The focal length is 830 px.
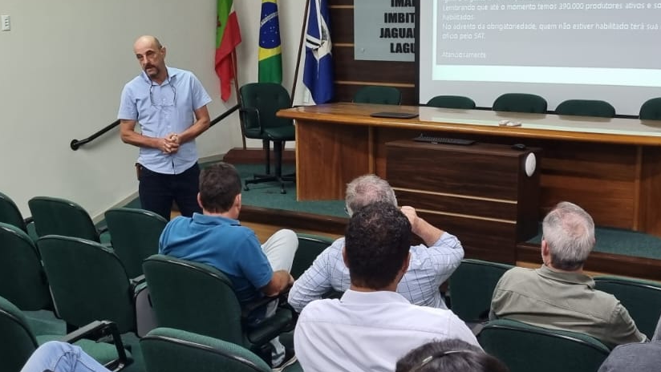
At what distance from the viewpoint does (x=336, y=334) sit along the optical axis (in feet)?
7.11

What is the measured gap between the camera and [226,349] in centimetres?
217

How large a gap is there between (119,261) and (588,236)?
5.76 feet

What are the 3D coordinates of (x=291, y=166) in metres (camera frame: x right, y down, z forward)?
(-0.37, -0.19, 8.01)

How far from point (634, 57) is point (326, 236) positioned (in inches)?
112

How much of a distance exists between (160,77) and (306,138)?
1.48 m

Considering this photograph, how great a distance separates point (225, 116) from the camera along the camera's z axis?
27.5 feet

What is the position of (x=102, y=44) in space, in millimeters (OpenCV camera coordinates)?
(-1919, -1195, 7184)

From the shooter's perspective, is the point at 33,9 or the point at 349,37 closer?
the point at 33,9

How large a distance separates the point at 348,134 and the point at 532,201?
1.58 meters

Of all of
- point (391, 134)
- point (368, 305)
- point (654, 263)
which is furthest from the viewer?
point (391, 134)

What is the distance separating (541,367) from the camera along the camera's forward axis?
2.38m

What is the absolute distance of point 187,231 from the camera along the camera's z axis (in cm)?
327

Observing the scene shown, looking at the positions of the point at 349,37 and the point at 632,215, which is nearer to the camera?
the point at 632,215

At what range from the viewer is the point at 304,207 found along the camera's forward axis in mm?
6179

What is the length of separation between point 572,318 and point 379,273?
0.72m

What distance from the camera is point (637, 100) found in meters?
6.48

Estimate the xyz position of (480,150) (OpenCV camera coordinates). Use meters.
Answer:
(0.93, -0.22, 5.09)

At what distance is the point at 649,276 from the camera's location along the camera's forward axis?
4.60 meters

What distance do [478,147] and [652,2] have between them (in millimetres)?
2236

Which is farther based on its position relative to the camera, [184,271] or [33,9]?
[33,9]

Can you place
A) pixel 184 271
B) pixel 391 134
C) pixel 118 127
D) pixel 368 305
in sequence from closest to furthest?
pixel 368 305, pixel 184 271, pixel 391 134, pixel 118 127

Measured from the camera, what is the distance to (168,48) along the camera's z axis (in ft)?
25.7
